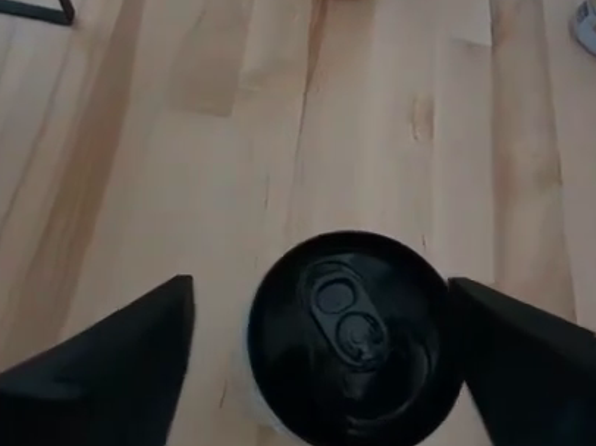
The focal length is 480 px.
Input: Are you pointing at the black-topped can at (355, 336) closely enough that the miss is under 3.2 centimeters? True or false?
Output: true
